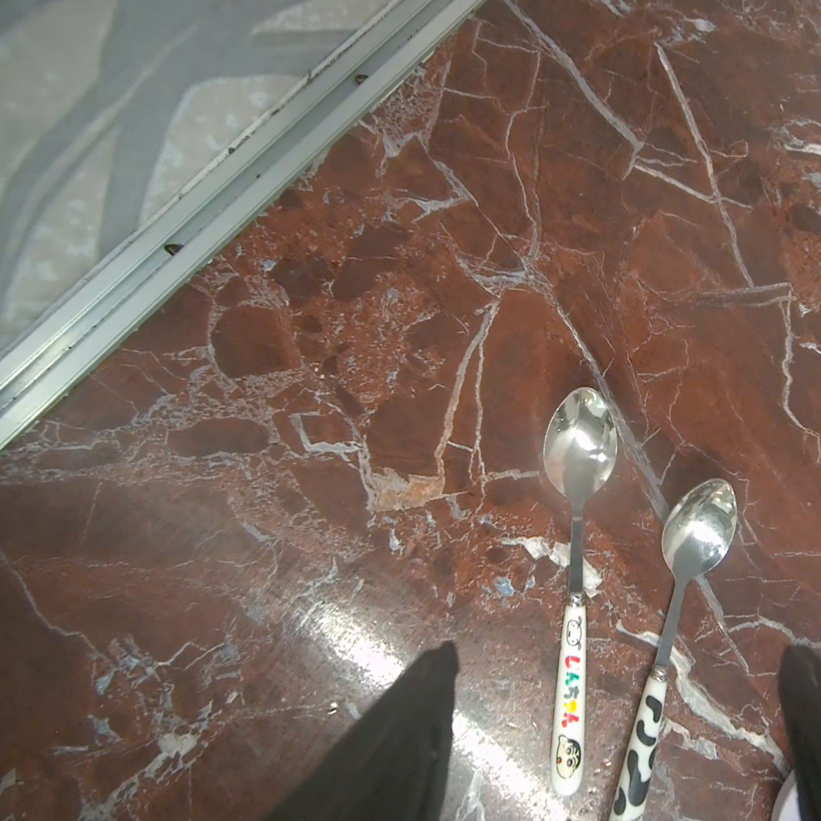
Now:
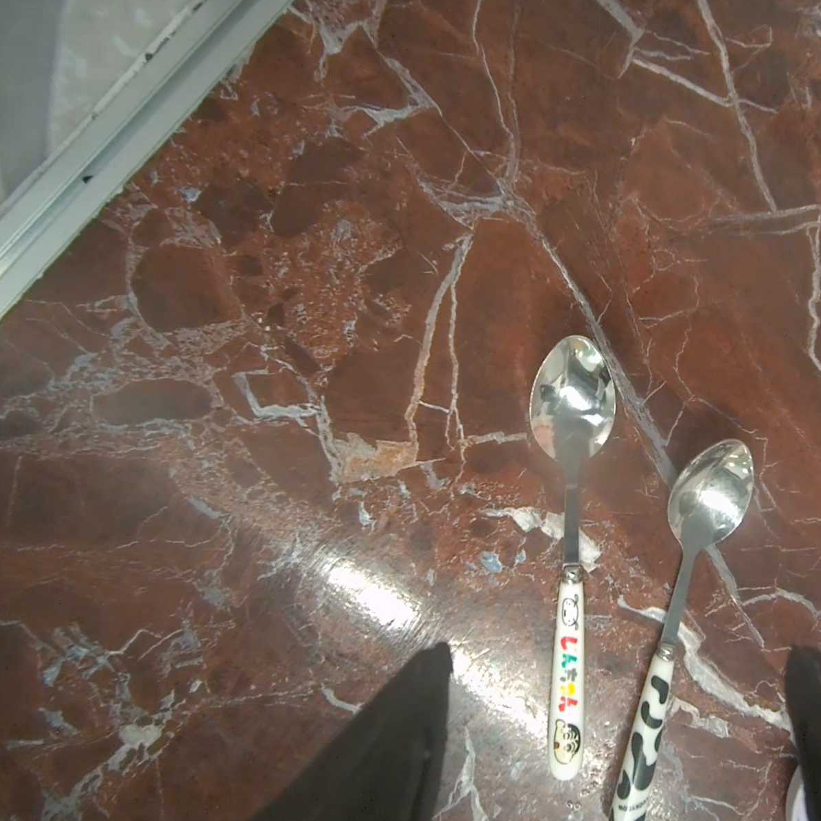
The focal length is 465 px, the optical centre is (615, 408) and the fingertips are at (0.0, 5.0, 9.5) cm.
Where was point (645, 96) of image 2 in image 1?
[644, 194]
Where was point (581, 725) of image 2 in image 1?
[582, 741]
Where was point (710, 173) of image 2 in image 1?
[697, 255]
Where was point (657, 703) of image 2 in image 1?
[651, 721]
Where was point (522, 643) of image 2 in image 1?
[530, 663]
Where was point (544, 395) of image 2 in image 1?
[556, 438]
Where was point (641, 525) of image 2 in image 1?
[638, 555]
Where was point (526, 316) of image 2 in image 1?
[541, 370]
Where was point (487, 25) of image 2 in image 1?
[517, 137]
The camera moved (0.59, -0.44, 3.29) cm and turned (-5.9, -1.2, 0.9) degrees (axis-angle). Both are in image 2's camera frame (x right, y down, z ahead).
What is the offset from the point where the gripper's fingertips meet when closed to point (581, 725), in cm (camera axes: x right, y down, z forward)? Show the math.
In image 1: (582, 741)
Lens distortion: small
With the camera's turn undone = (582, 741) rotated by (5.9, 1.2, -0.9) degrees = (598, 673)
Disparity in y = 673 - 725 = -52 px
Pixels from centre = 673 - 408 = 265 px
Depth = (focal length * move down - pixels from centre * move ahead) / disparity = (465 * (-0.44) - 265 * 3.29) / (-52) = (-204.6 - 871.85) / (-52) = -1076.45 / (-52) = 20.7 cm
Right of the camera ~ -1.5 cm
Down from the camera ~ 13.2 cm
Offset = (right, down, depth) - fingertips = (-1.5, 13.2, 20.7) - (0.0, 5.0, 9.5) = (-1.5, 8.2, 11.2) cm
Between the fingers? no
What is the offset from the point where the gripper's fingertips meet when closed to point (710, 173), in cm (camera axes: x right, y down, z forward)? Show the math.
In image 1: (697, 255)
Lens distortion: small, but non-square pixels can throw off triangulation
Estimated depth ~ 21.9 cm
Right of the camera ~ 4.5 cm
Down from the camera ~ -10.4 cm
Offset = (right, down, depth) - fingertips = (4.5, -10.4, 21.9) - (0.0, 5.0, 9.5) = (4.5, -15.4, 12.4) cm
Between the fingers? no
